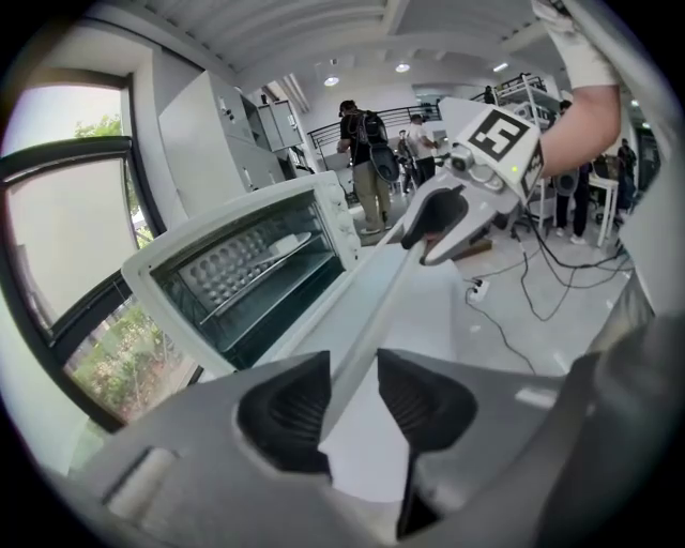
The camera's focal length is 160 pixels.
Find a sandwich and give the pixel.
I can't find the sandwich in this picture.
